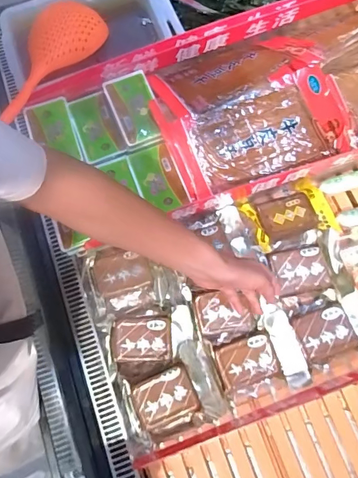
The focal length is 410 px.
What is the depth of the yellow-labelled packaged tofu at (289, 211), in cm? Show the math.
Opposite edges: (249, 228), (328, 202)
Physical span ≈ 16.2 cm
Span in the image = √((328 - 249)² + (228 - 202)²) = 83 px
Depth = focal length · physical span / span in the image = 410 · 16.2 / 83 = 80.0 cm
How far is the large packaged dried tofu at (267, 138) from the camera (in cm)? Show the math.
Opposite edges: (194, 158), (342, 99)
Physical span ≈ 30.0 cm
Span in the image = √((342 - 194)² + (158 - 99)²) = 159 px
Depth = focal length · physical span / span in the image = 410 · 30.0 / 159 = 77.4 cm
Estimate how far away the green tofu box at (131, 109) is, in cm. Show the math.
Opposite edges: (120, 76), (149, 144)
Physical span ≈ 14.5 cm
Span in the image = √((149 - 120)² + (144 - 76)²) = 74 px
Depth = focal length · physical span / span in the image = 410 · 14.5 / 74 = 80.3 cm
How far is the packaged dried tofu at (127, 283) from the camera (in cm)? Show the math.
Opposite edges: (84, 269), (162, 269)
Physical span ≈ 14.6 cm
Span in the image = 162 - 84 = 78 px
Depth = focal length · physical span / span in the image = 410 · 14.6 / 78 = 76.7 cm
